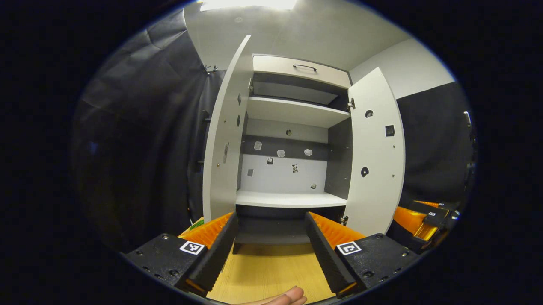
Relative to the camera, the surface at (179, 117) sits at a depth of 0.730 meters.
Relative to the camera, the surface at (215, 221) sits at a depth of 0.113 meters.
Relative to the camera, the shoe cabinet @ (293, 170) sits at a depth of 0.767 meters.
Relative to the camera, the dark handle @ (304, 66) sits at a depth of 0.509 meters.
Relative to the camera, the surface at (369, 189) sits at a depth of 0.370 meters.
